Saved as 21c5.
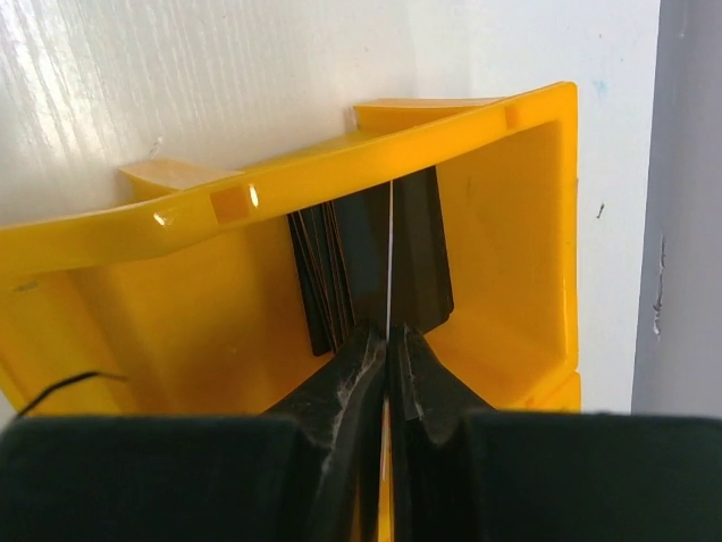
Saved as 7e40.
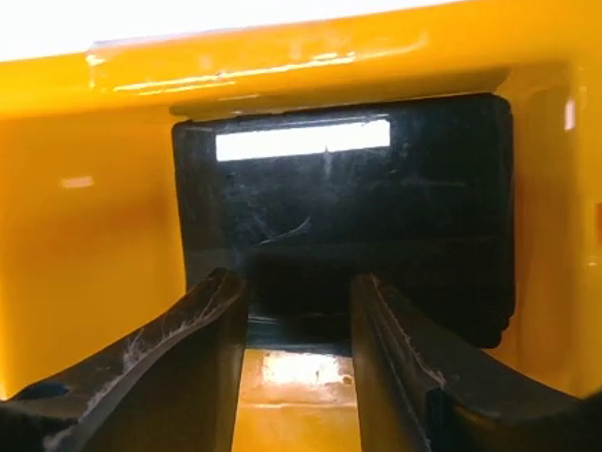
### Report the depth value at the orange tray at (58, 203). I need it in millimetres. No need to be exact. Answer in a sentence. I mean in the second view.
The range from the camera to the orange tray at (58, 203) is 122 millimeters.

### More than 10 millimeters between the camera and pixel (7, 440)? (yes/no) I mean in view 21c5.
yes

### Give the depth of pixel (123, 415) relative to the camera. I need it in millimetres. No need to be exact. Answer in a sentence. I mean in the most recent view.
The camera sees pixel (123, 415) at a depth of 64 millimeters.

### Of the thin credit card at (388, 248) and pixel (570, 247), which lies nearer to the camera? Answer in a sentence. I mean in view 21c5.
Of the thin credit card at (388, 248) and pixel (570, 247), nearest the camera position is pixel (570, 247).

